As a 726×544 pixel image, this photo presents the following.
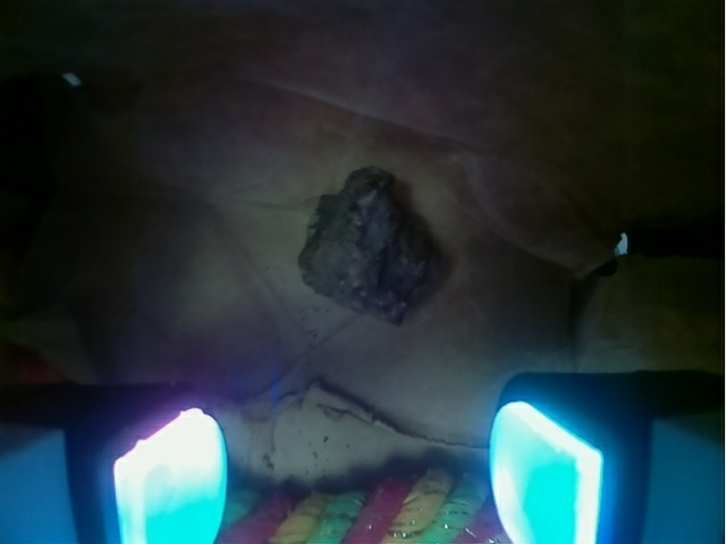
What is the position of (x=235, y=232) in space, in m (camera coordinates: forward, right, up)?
(0.107, -0.031, 0.013)

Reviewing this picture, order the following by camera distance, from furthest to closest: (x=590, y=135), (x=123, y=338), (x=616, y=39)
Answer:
(x=123, y=338), (x=590, y=135), (x=616, y=39)

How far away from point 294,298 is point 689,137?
94 millimetres

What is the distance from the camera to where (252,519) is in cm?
9.1

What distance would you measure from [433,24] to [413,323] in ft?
0.243

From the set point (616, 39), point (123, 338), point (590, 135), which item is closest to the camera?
point (616, 39)

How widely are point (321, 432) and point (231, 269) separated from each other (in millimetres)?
53

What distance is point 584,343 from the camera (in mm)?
107

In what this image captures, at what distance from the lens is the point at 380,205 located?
8.2cm

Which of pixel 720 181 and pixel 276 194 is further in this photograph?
pixel 276 194

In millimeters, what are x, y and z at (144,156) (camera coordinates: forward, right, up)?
(97, -53, 32)

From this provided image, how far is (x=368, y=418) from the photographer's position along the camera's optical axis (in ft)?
0.344

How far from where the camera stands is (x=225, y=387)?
0.105 metres

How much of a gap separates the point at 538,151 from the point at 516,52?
0.030 metres

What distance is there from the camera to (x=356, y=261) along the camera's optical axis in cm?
8.4

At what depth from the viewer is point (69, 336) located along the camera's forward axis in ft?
0.287

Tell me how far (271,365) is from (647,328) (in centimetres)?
10.3

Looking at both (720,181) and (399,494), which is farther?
(399,494)

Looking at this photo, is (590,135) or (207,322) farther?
(207,322)

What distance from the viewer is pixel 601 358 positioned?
105 millimetres

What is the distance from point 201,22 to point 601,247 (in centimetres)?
10.6

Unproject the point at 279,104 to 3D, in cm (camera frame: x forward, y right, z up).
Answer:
(9.0, -1.6, 4.2)

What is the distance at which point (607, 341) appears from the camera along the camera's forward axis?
10.3cm
